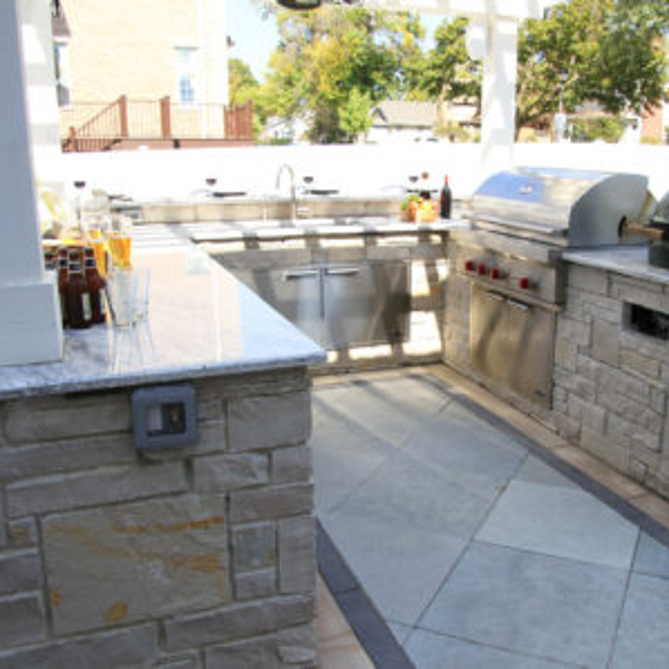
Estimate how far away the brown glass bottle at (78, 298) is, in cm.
229.1
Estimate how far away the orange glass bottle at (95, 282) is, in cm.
234.8
